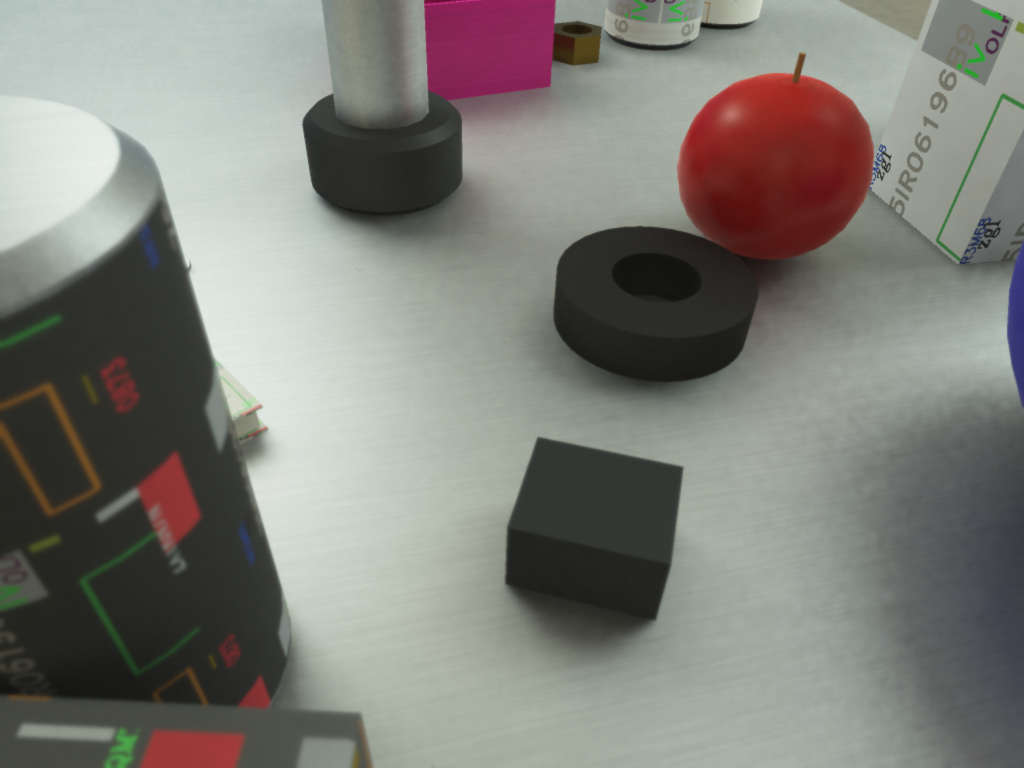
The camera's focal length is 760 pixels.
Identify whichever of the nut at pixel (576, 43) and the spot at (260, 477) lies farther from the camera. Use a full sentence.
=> Looking at the nut at pixel (576, 43) and the spot at (260, 477), the one further back is the nut at pixel (576, 43).
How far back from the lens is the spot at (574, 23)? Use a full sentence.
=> Relative to the camera, the spot at (574, 23) sits at a depth of 19.9 in.
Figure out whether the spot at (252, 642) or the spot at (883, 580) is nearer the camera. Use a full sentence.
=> When the spot at (883, 580) and the spot at (252, 642) are compared by distance to the camera, the closer is the spot at (252, 642).
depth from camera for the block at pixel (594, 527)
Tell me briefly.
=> The block at pixel (594, 527) sits 7.2 in from the camera.
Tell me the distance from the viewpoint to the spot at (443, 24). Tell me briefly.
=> The spot at (443, 24) is at a depth of 16.3 in.
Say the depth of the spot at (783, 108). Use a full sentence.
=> The distance between the camera and the spot at (783, 108) comes out to 10.8 in.
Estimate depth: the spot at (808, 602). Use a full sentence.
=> Relative to the camera, the spot at (808, 602) sits at a depth of 7.7 in.
